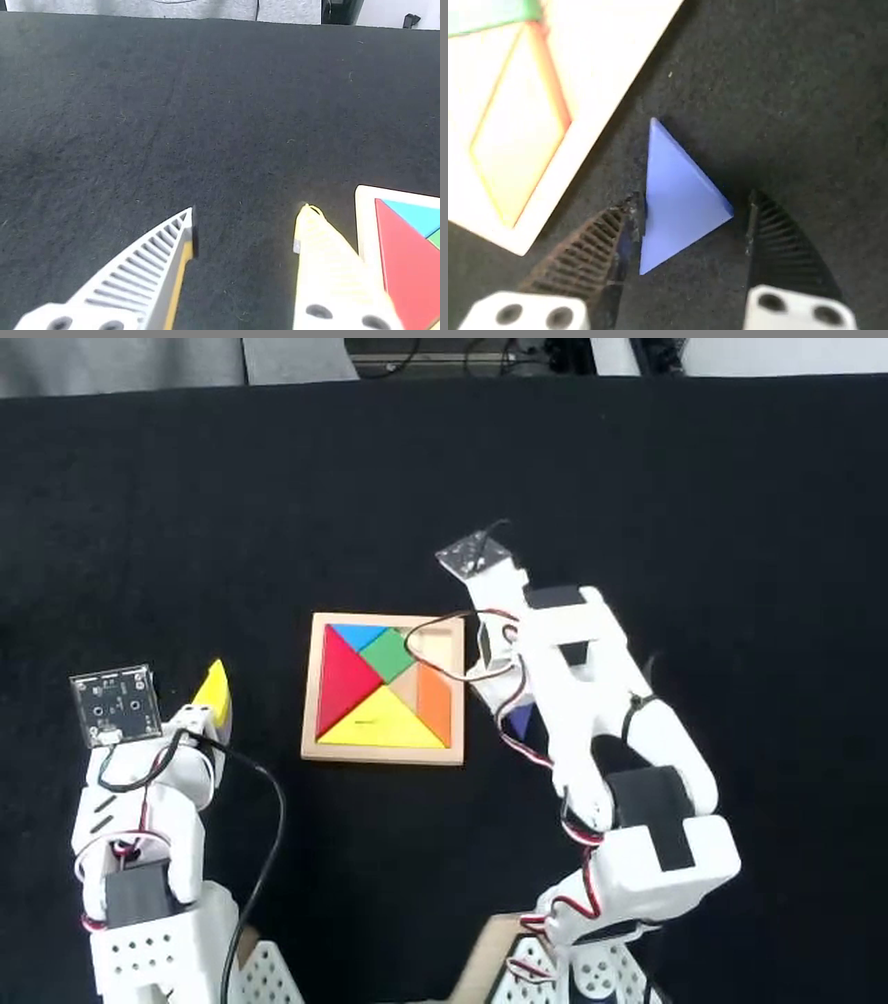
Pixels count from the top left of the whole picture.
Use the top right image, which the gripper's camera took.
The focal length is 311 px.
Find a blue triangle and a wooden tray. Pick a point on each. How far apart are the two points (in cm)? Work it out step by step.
Blue triangle: at (679, 199), depth ≈ 12.3 cm
Wooden tray: at (605, 76), depth ≈ 10.6 cm
Difference in the image plane ≈ 5.1 cm
Depth difference = 12.3 - 10.6 = 1.7 cm
Total distance = sqrt(difference in the image plane^2 + depth difference^2) = sqrt(5.1^2 + 1.7^2) = 5.4 cm
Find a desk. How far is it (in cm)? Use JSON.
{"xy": [792, 70], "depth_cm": 10.7}
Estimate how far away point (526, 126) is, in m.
0.111
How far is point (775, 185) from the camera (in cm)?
12.4
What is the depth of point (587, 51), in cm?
10.5
